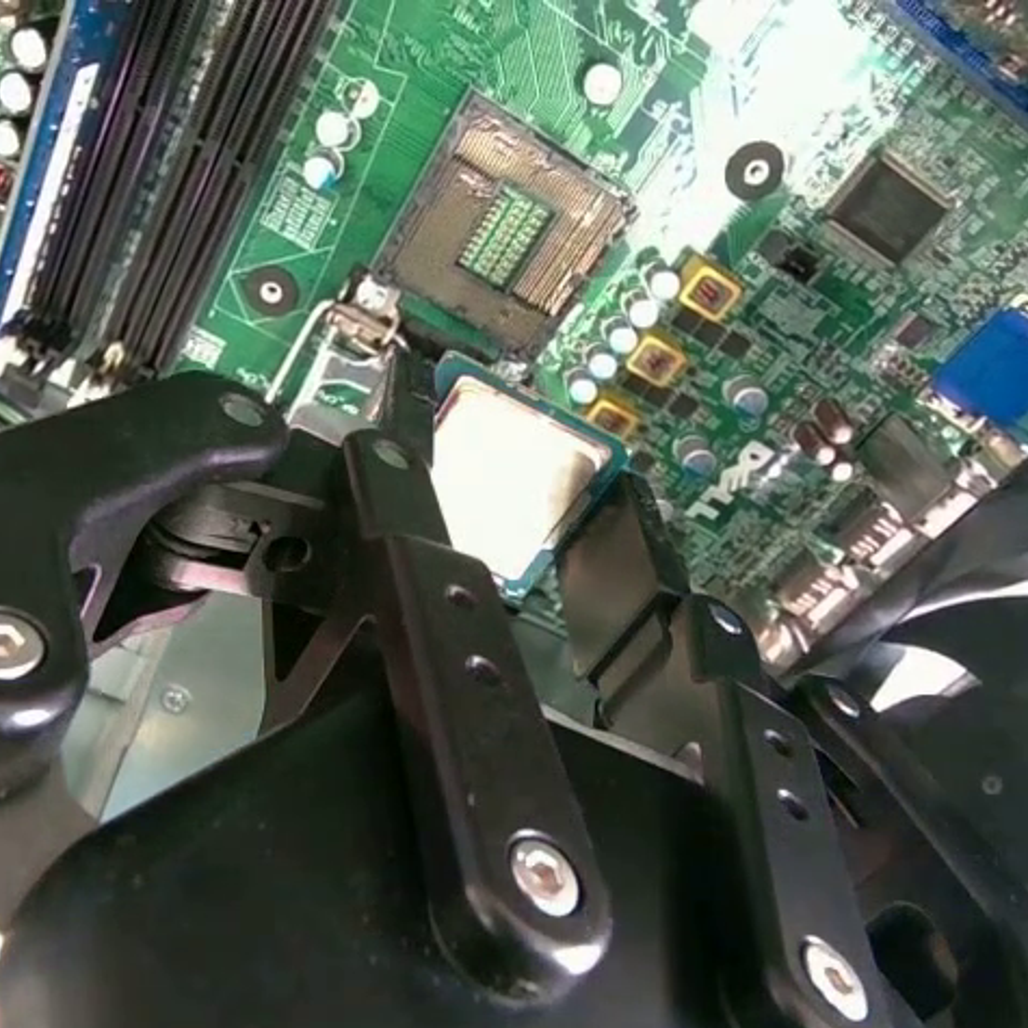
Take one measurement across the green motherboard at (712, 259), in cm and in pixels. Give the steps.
True span ≈ 15.5 cm
Edges: (304, 85), (943, 358)
Apparent span = √((943 - 304)² + (358 - 85)²) = 695 px
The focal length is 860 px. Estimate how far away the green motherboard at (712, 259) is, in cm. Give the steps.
Depth = focal length × true span / apparent span = 860 × 15.5 / 695 = 19.2 cm
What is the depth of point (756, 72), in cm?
16.6
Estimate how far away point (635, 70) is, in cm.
16.6
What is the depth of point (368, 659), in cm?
9.1
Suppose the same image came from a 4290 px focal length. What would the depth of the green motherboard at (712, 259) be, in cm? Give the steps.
Depth = focal length × true span / apparent span = 4290 × 15.5 / 695 = 95.7 cm
